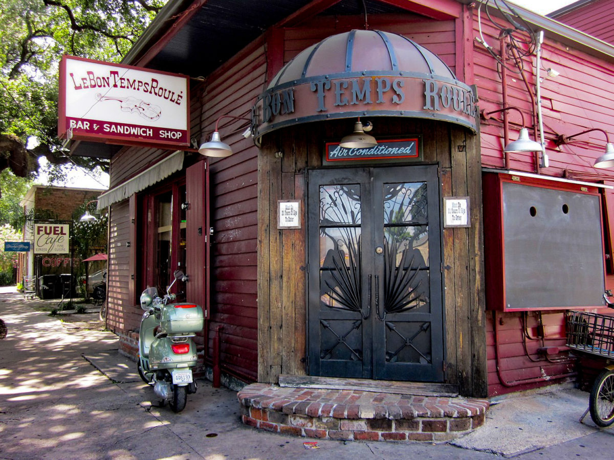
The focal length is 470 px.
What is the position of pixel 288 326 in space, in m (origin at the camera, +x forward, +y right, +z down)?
(5.07, -0.20, 1.05)

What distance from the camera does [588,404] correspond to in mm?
4941

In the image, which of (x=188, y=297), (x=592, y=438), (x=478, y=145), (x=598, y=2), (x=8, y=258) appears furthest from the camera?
(x=8, y=258)

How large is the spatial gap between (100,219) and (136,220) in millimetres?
13324

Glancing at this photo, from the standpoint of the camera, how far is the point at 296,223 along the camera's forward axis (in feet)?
16.8

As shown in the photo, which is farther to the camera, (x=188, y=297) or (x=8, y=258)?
(x=8, y=258)

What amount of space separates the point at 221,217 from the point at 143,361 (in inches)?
82.9

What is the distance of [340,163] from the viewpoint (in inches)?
199

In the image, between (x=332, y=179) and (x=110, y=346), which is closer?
(x=332, y=179)

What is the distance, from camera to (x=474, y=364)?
4633 millimetres

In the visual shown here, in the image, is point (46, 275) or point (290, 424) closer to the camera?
point (290, 424)

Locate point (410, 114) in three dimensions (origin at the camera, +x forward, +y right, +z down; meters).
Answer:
(4.15, 0.92, -1.03)

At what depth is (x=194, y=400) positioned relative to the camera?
544cm

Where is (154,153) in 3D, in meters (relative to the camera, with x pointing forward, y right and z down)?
(8.85, -2.88, -1.45)

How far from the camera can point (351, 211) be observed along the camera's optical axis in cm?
503

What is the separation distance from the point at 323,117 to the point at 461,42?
2.09 m

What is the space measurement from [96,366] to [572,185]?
717 centimetres

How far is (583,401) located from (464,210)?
2443 millimetres

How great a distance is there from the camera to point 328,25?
5.38 metres

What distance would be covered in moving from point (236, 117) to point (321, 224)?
183cm

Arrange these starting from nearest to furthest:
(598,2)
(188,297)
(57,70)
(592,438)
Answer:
(592,438)
(188,297)
(598,2)
(57,70)

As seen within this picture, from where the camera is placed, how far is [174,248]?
7.86 meters

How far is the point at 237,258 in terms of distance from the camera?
6031mm
